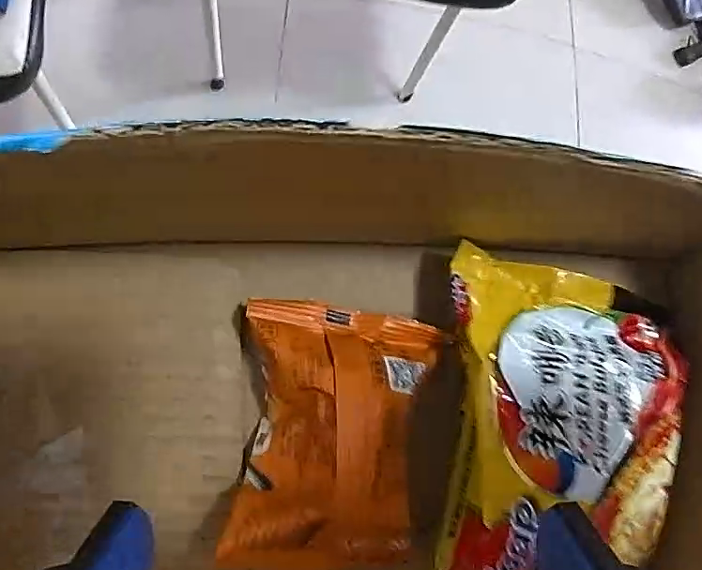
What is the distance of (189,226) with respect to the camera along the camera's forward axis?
7.32 inches

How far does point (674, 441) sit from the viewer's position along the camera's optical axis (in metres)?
0.204

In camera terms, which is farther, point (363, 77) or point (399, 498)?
point (363, 77)

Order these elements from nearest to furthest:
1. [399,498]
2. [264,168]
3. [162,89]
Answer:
[264,168] → [399,498] → [162,89]

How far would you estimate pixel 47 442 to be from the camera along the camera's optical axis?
198 mm

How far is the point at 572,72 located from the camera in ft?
3.544

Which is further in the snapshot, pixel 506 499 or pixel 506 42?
pixel 506 42

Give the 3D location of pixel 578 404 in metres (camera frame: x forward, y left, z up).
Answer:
(0.199, -0.085, -0.043)

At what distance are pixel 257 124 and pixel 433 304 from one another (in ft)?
0.438

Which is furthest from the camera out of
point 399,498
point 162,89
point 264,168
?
point 162,89

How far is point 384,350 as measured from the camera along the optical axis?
0.199 m

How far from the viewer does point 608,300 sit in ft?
0.705

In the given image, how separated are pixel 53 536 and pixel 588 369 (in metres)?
0.224

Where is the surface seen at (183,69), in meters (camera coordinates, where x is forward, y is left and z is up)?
(0.916, 0.283, 0.376)

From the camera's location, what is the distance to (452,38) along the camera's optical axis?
3.371 ft

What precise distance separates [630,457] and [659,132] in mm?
1165

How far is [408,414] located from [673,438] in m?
0.115

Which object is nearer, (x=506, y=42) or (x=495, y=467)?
(x=495, y=467)

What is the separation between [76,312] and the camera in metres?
0.204

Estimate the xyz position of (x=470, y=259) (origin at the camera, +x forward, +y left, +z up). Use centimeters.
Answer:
(21.0, -4.4, 1.0)

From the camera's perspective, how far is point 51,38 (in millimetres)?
872

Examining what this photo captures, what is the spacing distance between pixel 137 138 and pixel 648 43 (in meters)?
1.378
